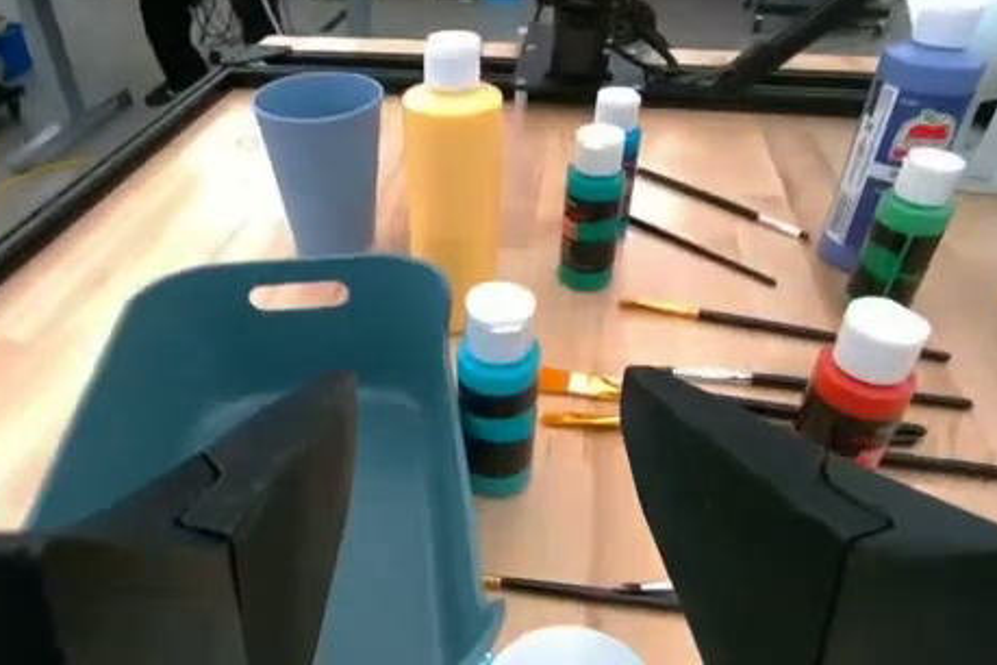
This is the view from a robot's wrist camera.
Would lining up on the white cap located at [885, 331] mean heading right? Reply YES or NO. YES
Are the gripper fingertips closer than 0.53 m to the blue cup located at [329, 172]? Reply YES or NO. YES
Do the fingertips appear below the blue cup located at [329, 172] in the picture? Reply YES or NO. YES.
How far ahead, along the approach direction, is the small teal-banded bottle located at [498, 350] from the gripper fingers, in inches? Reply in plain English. The approach-axis offset between the TCP and the small teal-banded bottle located at [498, 350] is 5.9 in.
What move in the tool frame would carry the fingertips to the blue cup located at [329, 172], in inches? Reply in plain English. The fingertips will meet the blue cup located at [329, 172] after a gripper-frame move of 2.9 in to the left, 1.2 in down and 13.0 in forward.
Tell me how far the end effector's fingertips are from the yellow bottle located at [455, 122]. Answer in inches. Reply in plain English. Right now, the yellow bottle located at [455, 122] is 9.6 in from the gripper tips.
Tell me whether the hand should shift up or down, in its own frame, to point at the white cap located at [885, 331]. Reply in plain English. For pointing at the white cap located at [885, 331], the required vertical shift in the tool frame is down.
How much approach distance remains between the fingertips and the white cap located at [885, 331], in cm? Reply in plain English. The remaining forward travel before the fingers are even with the white cap located at [885, 331] is 13.4 cm.
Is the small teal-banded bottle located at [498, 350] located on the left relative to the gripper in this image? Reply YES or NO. NO
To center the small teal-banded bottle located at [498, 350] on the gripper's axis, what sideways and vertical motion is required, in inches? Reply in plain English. The sideways and vertical offset from the gripper's axis to the small teal-banded bottle located at [498, 350] is 0.6 in to the right and 2.5 in down.
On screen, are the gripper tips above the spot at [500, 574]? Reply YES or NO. YES.
